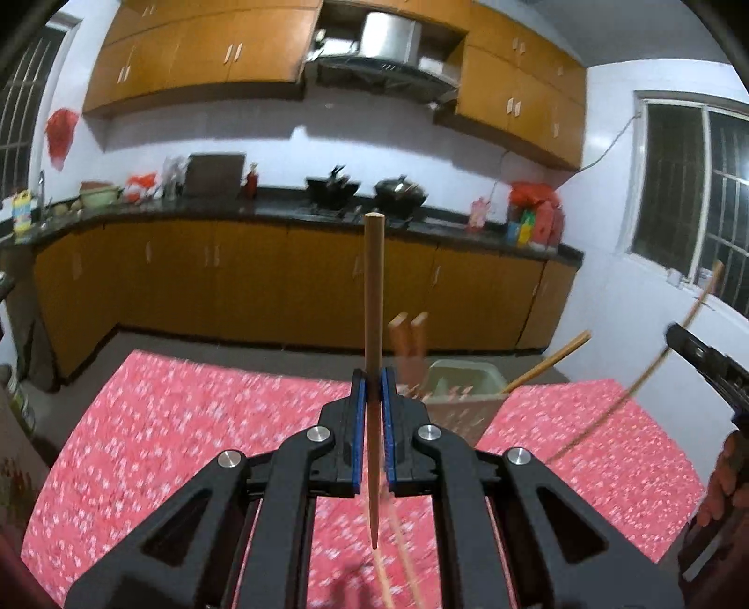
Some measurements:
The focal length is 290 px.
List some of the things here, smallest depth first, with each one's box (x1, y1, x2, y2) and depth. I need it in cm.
- green plastic container: [422, 359, 507, 397]; 34.2 cm
- black cooking pot: [306, 166, 360, 211]; 144.5 cm
- black cutting board: [183, 154, 245, 198]; 154.4 cm
- black cooking pot: [374, 175, 427, 221]; 154.5 cm
- red plastic bag: [509, 182, 561, 208]; 185.4 cm
- yellow bottle: [517, 210, 535, 247]; 189.5 cm
- pink bottle: [466, 197, 491, 232]; 190.4 cm

